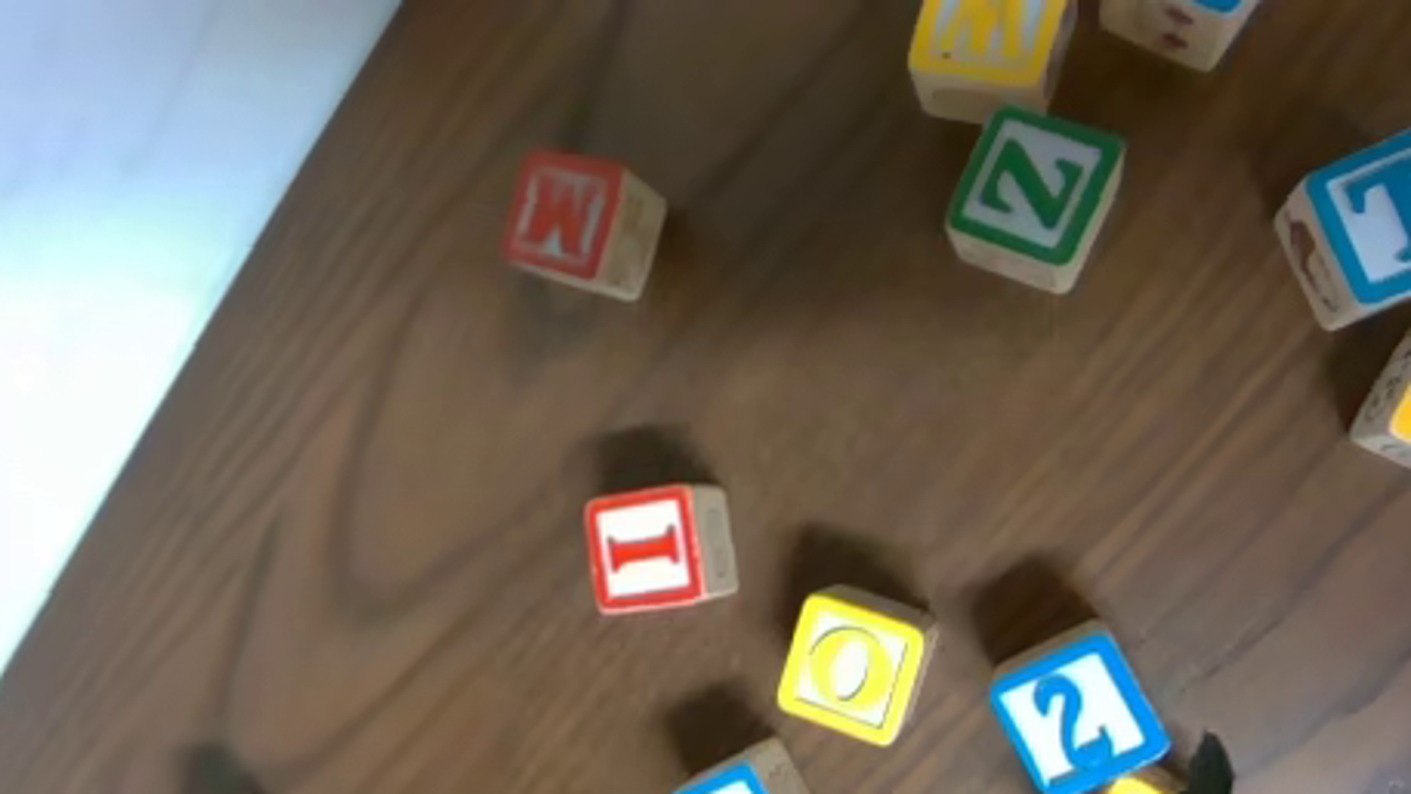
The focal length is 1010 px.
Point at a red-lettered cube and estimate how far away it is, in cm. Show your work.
Position in the image: (588, 214)
Edge pixels: (512, 202), (655, 242)
Size in the image = √((655 - 512)² + (242 - 202)²) = 148 px
Real size ≈ 4.0 cm
Depth = focal length × real size / size in the image = 1010 × 4.0 / 148 = 27.3 cm
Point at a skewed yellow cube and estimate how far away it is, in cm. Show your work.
Position in the image: (986, 50)
Edge pixels: (909, 61), (1060, 61)
Size in the image = 1060 - 909 = 151 px
Real size ≈ 3.4 cm
Depth = focal length × real size / size in the image = 1010 × 3.4 / 151 = 22.7 cm
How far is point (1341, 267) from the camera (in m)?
0.203
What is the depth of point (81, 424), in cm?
33.5
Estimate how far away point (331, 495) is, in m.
0.329
